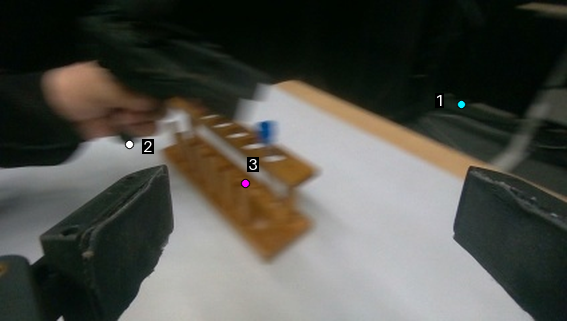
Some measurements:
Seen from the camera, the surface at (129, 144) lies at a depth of 458 millimeters.
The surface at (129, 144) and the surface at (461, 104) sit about 2169 millimeters from each other.
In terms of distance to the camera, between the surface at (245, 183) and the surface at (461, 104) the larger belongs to the surface at (461, 104).
